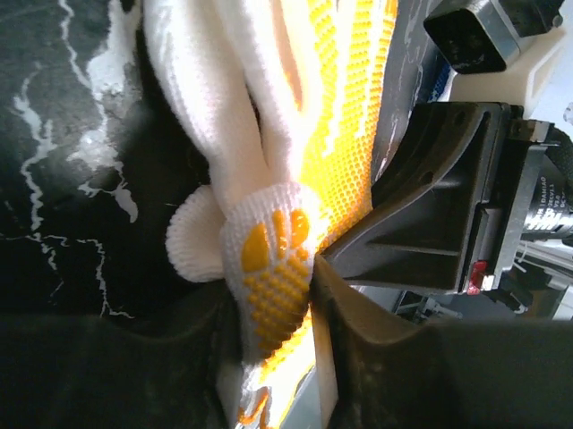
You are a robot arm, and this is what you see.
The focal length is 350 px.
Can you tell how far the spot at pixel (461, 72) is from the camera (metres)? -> Roughly 0.205 m.
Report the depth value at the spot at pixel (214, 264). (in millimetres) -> Somewhere near 104 mm.
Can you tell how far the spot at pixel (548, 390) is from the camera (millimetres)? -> Somewhere near 30 mm.
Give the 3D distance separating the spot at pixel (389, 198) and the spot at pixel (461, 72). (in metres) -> I'd say 0.091 m.
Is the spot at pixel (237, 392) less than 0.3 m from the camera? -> yes
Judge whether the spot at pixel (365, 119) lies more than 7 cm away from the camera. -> yes
